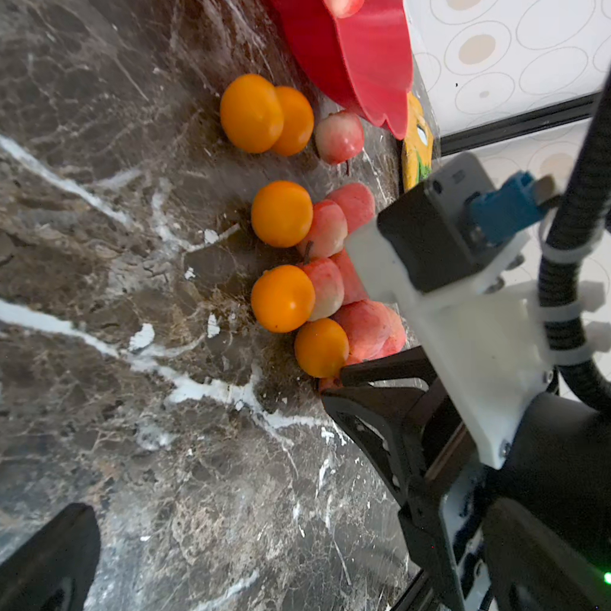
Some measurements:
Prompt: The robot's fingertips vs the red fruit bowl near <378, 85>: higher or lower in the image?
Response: lower

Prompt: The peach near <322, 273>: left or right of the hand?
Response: right

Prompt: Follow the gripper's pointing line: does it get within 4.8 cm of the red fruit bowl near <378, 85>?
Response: nope

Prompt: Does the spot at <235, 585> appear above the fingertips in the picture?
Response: nope

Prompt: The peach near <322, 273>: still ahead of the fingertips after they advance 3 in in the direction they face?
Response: yep

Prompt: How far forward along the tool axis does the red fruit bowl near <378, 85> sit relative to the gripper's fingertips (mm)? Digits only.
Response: 324

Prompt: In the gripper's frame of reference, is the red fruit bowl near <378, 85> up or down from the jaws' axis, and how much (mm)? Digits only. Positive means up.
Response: 85

